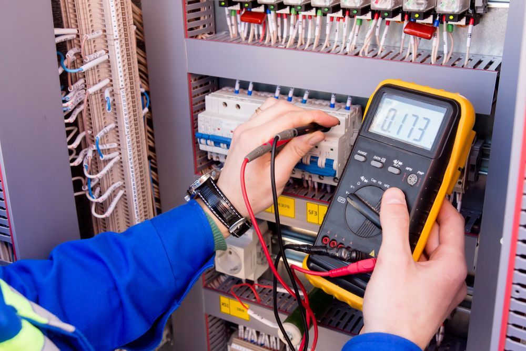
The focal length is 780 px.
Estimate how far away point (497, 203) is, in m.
0.609
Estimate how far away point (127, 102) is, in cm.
73.1
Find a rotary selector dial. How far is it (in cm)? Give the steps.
Location: (364, 211)
Edges: (362, 237), (366, 186)
Size in pixels = √((366 - 362)² + (237 - 186)²) = 51 px
Actual size ≈ 4.0 cm
Depth = focal length · actual size / size in pixels = 780 · 4.0 / 51 = 61.2 cm
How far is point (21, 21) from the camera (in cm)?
60.0
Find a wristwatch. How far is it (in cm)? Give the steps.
Location: (218, 203)
Edges: (197, 179), (244, 232)
Size in pixels = √((244 - 197)² + (232 - 179)²) = 71 px
Actual size ≈ 6.1 cm
Depth = focal length · actual size / size in pixels = 780 · 6.1 / 71 = 67.0 cm
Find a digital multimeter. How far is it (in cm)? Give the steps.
Location: (403, 161)
Edges: (325, 291), (444, 92)
Size in pixels = √((444 - 325)² + (291 - 92)²) = 232 px
Actual size ≈ 17.9 cm
Depth = focal length · actual size / size in pixels = 780 · 17.9 / 232 = 60.2 cm
